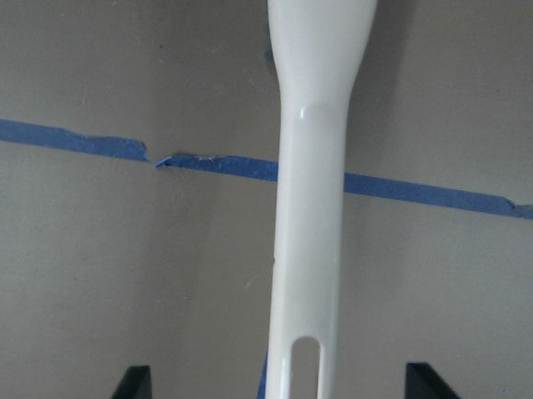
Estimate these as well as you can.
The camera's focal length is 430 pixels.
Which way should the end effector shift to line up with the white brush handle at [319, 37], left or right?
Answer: Right
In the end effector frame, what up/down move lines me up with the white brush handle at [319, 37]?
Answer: 12.0 centimetres up
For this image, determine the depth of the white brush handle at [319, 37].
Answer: 14.1 centimetres
